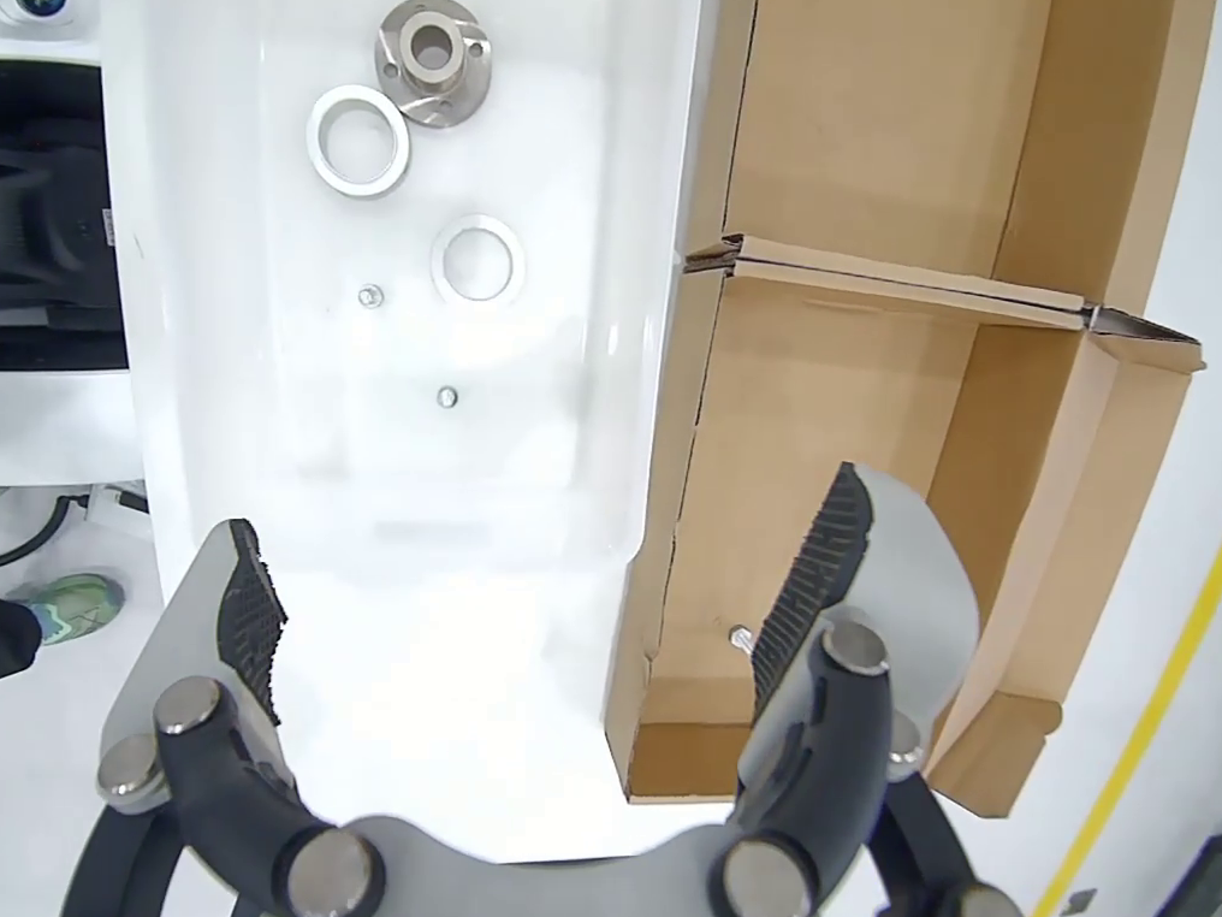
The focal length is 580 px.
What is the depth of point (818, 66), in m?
0.298
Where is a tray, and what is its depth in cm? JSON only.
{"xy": [199, 355], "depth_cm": 30.6}
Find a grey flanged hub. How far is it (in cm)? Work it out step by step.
Location: (432, 58)
Endpoints: (375, 62), (491, 62)
Apparent size = 491 - 375 = 116 px
Actual size ≈ 5.4 cm
Distance = focal length × actual size / apparent size = 580 × 5.4 / 116 = 27.0 cm
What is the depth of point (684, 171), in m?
0.307
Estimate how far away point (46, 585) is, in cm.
101.5
